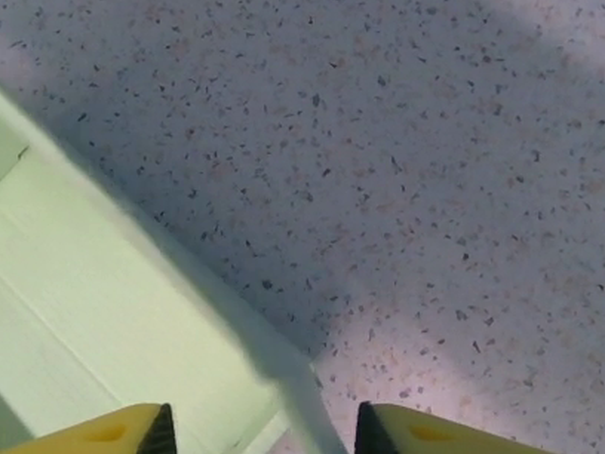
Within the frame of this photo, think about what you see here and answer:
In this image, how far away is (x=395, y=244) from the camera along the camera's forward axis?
21.9 centimetres

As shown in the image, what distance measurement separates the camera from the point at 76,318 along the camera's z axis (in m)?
0.216

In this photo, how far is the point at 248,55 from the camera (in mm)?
234

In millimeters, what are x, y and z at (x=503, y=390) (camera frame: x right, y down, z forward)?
(70, 57, 209)

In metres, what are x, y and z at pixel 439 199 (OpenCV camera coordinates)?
(0.051, -0.010, 0.221)

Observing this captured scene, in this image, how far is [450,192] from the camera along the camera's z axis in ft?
0.724

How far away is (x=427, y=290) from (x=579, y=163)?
72mm

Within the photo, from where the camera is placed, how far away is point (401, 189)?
0.222 meters

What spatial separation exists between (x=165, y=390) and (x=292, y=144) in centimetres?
10.4

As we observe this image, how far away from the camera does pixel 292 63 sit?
0.763 ft

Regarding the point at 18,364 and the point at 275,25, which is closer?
the point at 18,364

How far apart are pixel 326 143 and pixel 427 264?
0.060 m

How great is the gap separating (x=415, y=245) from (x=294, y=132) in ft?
0.208

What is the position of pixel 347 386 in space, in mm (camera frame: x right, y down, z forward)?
(16, 57, 212)

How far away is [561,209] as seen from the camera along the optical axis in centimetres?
21.7

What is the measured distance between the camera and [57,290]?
8.61 inches

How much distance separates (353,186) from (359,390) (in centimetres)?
7.5

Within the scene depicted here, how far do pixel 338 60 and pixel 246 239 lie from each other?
0.263 ft

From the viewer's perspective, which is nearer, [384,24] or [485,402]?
[485,402]

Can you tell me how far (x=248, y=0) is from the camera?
0.238 meters

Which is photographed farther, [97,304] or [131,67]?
[131,67]
